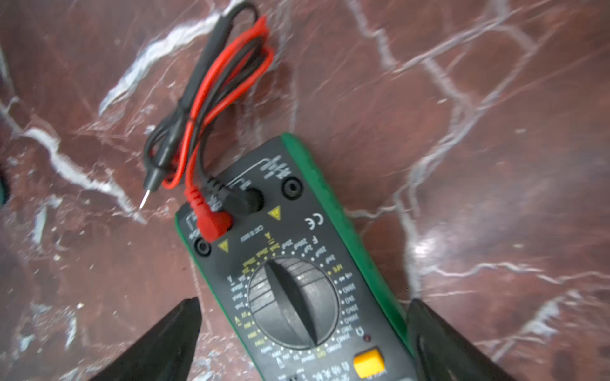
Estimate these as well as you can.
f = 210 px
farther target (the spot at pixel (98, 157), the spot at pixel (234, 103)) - The spot at pixel (98, 157)
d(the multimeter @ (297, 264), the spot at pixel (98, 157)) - 16 cm
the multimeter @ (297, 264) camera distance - 10 cm
